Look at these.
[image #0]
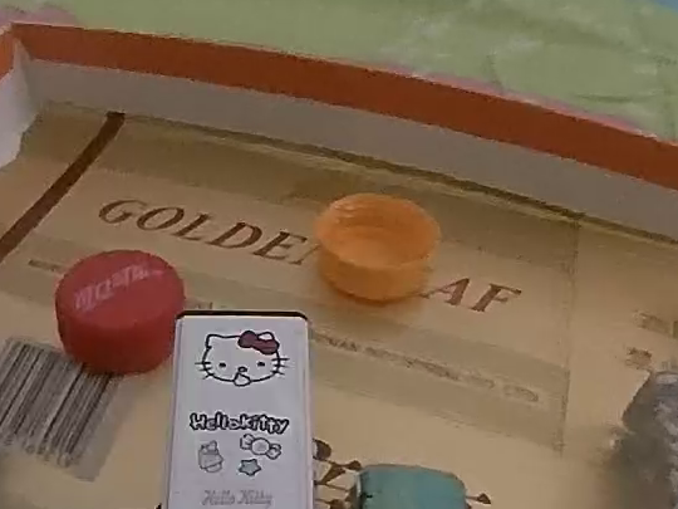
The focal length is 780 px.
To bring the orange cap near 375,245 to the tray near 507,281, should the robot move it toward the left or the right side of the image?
right
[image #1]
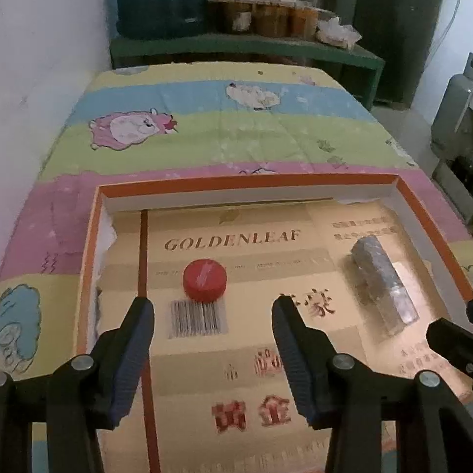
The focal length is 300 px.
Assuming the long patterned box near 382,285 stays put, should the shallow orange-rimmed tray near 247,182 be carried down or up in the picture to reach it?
down
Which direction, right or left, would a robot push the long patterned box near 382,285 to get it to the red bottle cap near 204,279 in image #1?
left
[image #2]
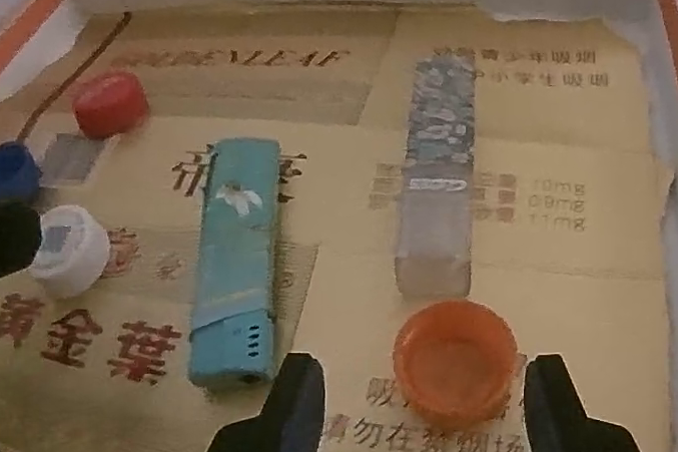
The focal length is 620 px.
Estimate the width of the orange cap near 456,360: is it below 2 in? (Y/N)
Y.
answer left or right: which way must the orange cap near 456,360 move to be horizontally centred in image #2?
left
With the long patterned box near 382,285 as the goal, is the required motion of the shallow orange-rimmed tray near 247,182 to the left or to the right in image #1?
right
